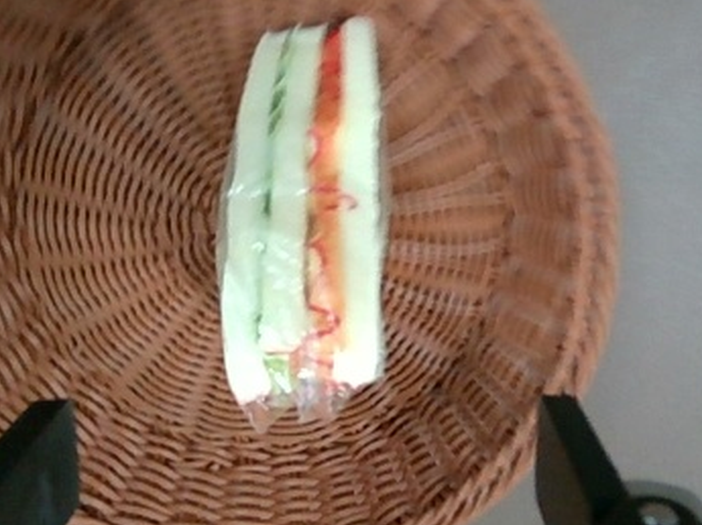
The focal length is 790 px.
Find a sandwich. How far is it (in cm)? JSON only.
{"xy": [304, 222], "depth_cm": 26.5}
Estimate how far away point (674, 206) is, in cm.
36.2
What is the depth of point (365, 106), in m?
0.290
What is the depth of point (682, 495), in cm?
38.8
